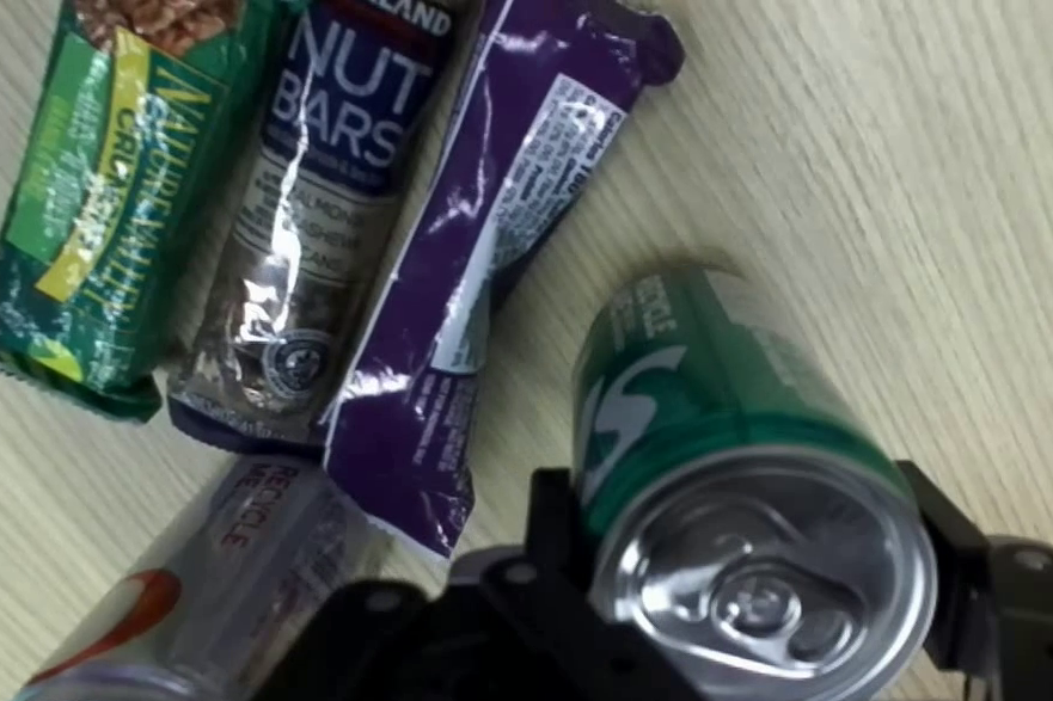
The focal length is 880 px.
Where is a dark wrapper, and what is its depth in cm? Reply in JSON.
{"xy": [306, 228], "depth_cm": 20.3}
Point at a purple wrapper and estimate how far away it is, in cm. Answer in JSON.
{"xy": [448, 262], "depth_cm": 19.8}
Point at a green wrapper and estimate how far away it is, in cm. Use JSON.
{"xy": [118, 215], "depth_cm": 19.7}
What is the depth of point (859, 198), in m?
0.215
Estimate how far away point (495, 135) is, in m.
0.189
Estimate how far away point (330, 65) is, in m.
0.189
